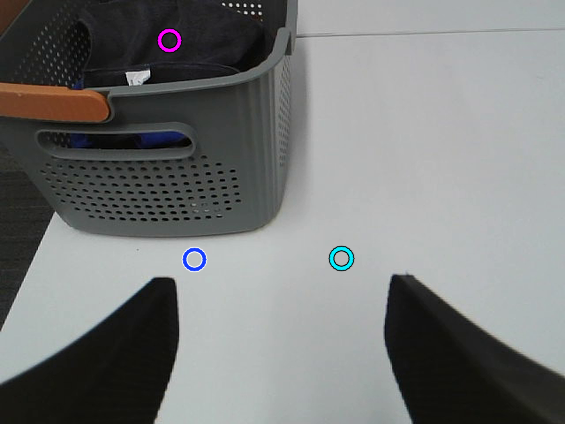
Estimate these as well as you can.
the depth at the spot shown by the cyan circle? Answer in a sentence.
The spot shown by the cyan circle lies at roughly 16.6 inches from the camera.
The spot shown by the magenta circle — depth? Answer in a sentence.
The camera sees the spot shown by the magenta circle at a depth of 20.2 inches.
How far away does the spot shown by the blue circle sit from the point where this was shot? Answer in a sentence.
Relative to the camera, the spot shown by the blue circle sits at a depth of 16.9 inches.
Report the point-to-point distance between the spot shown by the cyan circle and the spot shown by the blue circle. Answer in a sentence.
As the crow flies, the spot shown by the cyan circle to the spot shown by the blue circle is 5.6 inches.
